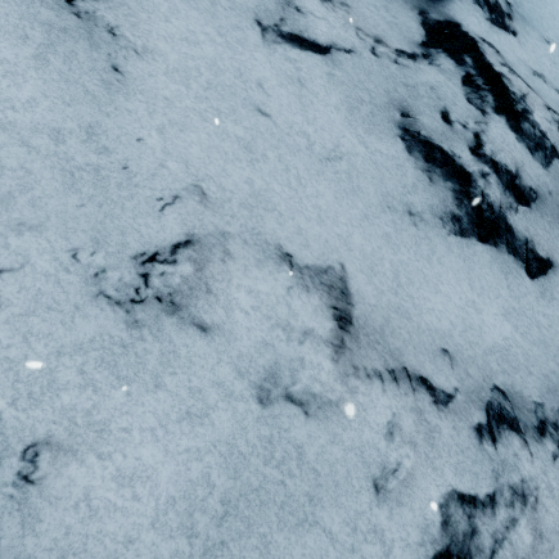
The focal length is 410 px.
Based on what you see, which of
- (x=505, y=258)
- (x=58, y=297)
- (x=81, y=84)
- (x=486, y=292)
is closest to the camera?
(x=58, y=297)

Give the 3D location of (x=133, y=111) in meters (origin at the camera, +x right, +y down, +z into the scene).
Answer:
(-1.27, -1.49, 3.88)

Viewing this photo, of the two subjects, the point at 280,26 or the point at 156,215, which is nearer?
the point at 156,215

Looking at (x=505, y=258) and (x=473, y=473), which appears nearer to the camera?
(x=473, y=473)

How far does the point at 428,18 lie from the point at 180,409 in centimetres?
735

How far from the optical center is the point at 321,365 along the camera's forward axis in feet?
10.7

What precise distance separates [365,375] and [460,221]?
8.78 ft

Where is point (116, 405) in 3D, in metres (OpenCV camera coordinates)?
(-1.00, 0.79, 2.72)

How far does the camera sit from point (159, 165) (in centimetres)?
370

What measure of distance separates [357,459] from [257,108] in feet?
11.7

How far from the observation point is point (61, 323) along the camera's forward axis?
2833 millimetres

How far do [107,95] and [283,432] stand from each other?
10.6 ft

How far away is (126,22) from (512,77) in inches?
226

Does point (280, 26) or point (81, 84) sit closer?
point (81, 84)

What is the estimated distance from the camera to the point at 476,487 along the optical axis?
3186 millimetres

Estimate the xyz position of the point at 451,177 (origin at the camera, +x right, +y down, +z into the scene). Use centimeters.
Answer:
(224, -131, 510)

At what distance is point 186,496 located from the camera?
2.60 meters

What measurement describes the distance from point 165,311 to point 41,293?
0.75 m

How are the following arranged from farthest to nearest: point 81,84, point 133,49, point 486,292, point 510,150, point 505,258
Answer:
point 510,150
point 505,258
point 486,292
point 133,49
point 81,84

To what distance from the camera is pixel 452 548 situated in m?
2.87

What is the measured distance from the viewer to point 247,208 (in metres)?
3.82

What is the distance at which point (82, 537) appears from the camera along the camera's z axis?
2.37 m

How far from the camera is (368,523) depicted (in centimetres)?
282
